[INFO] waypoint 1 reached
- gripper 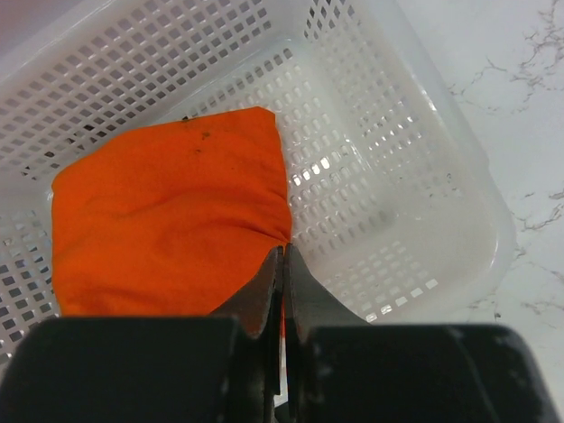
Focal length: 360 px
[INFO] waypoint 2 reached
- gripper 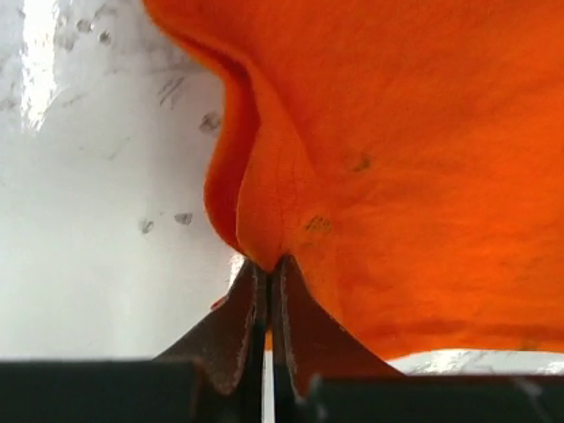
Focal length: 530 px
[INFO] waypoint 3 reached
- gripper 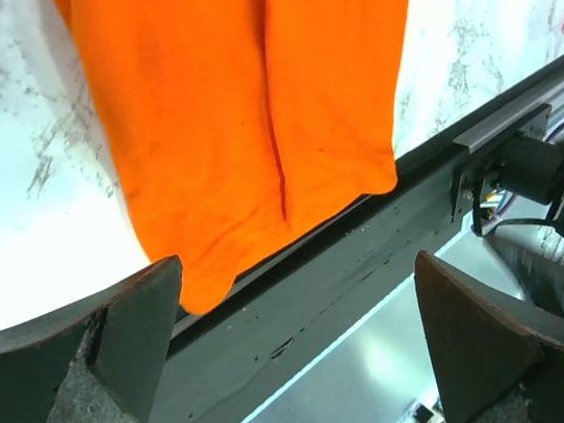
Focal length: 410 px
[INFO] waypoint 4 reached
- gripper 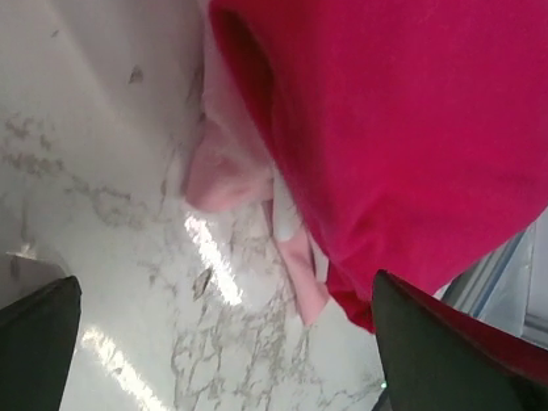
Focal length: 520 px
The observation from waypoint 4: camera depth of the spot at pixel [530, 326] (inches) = 29.7
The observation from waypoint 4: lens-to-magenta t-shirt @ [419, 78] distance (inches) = 6.3
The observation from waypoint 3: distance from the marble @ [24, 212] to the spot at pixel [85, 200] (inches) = 0.9
